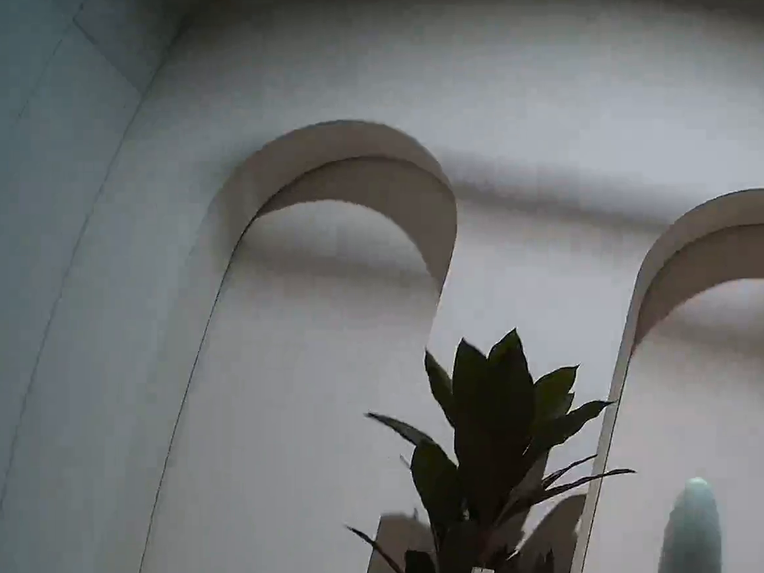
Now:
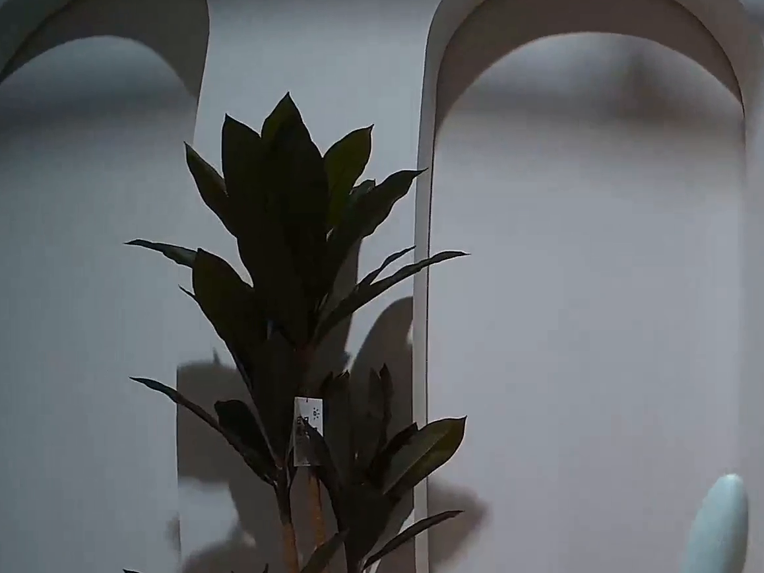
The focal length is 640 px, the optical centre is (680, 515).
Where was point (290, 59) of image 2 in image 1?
[520, 275]
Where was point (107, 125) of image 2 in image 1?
[357, 288]
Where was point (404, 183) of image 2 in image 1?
[596, 409]
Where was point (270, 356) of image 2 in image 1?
[460, 530]
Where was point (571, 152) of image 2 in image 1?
[743, 383]
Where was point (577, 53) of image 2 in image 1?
[763, 297]
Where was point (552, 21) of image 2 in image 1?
[745, 267]
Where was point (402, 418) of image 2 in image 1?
out of view
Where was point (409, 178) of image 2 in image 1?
[601, 406]
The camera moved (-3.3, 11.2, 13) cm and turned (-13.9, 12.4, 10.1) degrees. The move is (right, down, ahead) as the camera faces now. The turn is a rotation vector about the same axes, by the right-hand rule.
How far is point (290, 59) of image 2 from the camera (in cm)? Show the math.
In image 1: (520, 275)
Lens distortion: too large to triangulate
Depth: about 118.7 cm
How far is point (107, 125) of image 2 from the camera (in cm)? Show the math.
In image 1: (357, 288)
Lens distortion: too large to triangulate
Depth: about 124.2 cm
